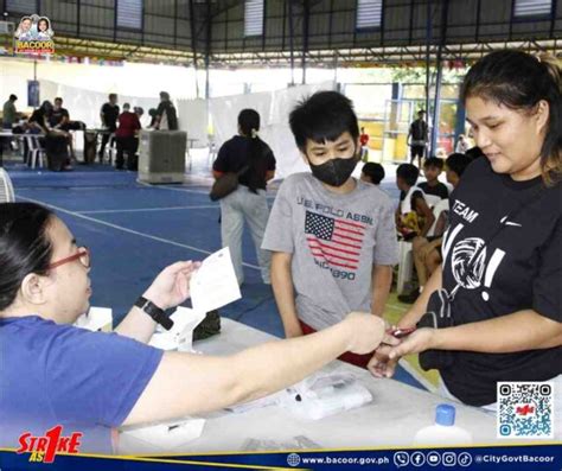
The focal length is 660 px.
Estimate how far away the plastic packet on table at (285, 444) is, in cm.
146.2
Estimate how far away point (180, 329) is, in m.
1.874
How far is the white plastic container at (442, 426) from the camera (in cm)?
146.0
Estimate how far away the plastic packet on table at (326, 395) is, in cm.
166.4
